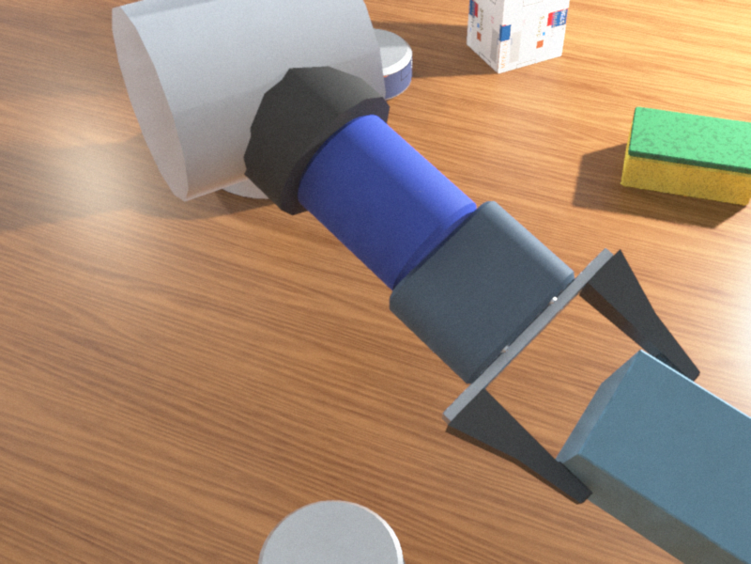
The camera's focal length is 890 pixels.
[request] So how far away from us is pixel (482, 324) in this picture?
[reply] 16.9 inches.
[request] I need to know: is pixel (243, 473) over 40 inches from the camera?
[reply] No.
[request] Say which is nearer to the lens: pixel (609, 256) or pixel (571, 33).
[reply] Pixel (609, 256).
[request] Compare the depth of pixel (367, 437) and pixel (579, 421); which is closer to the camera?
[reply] Pixel (579, 421).
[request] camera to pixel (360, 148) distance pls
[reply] 17.4 inches.
